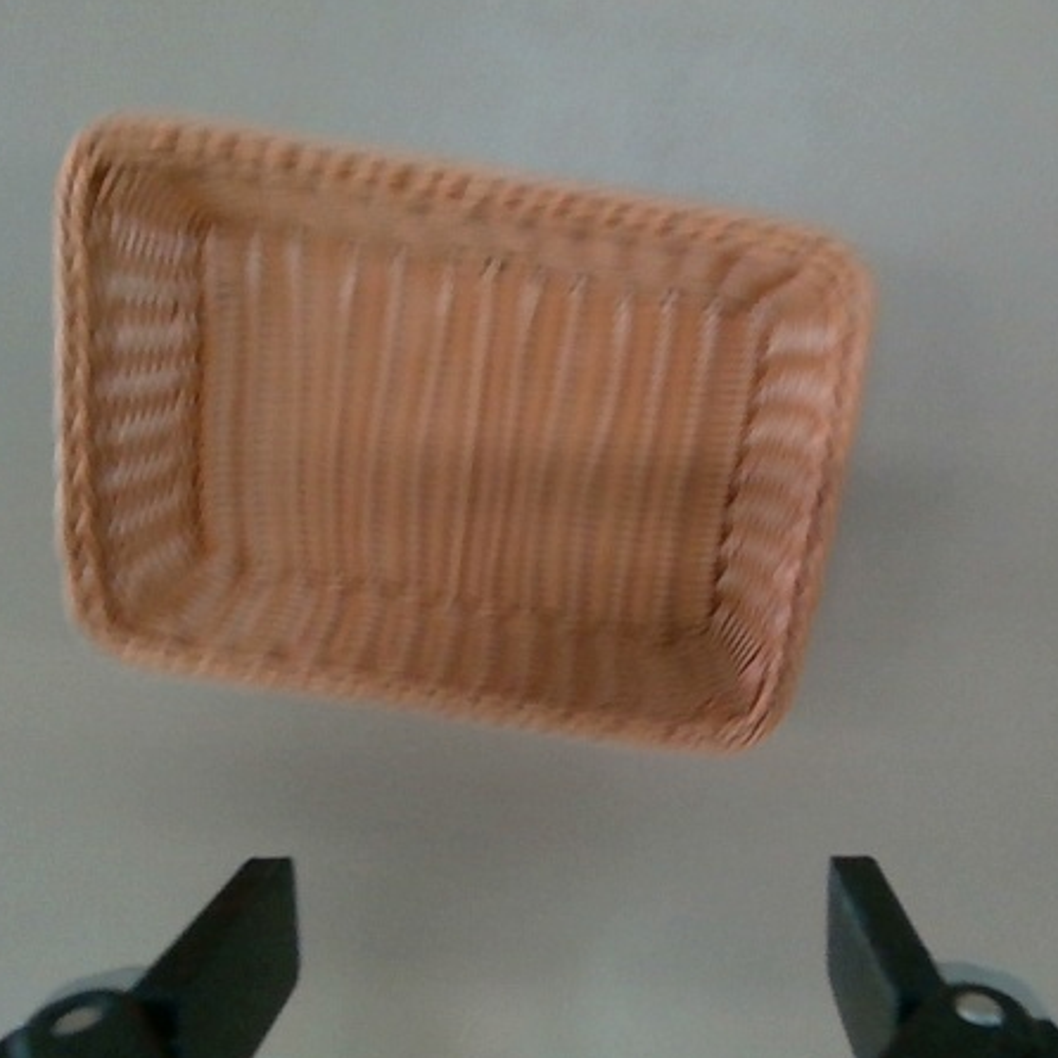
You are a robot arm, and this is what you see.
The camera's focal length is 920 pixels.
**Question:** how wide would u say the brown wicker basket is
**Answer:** 24.1 centimetres.

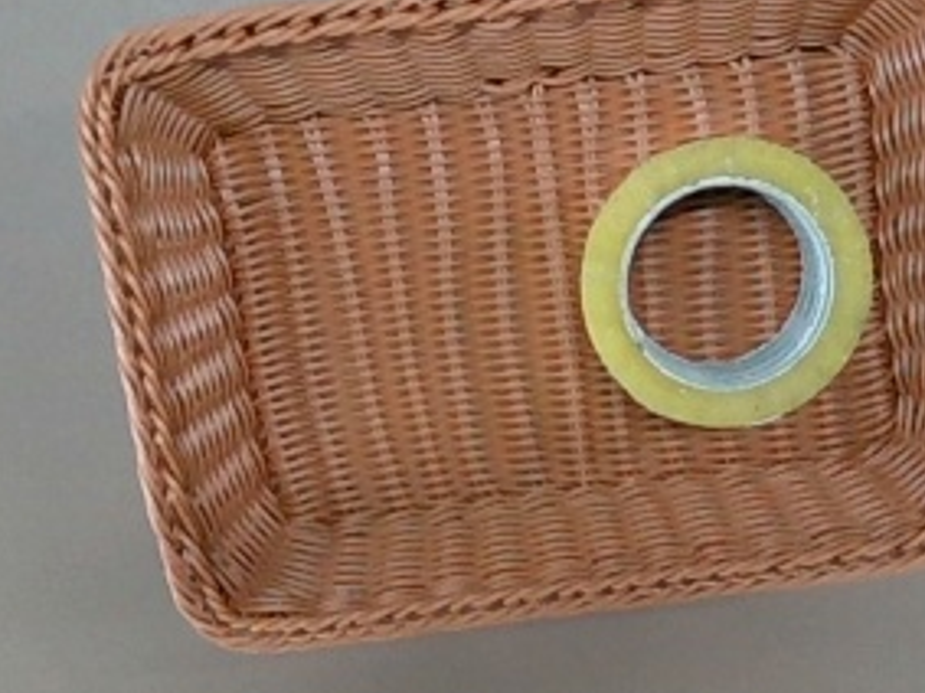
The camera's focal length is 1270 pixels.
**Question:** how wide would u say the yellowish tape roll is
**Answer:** 10.9 centimetres.

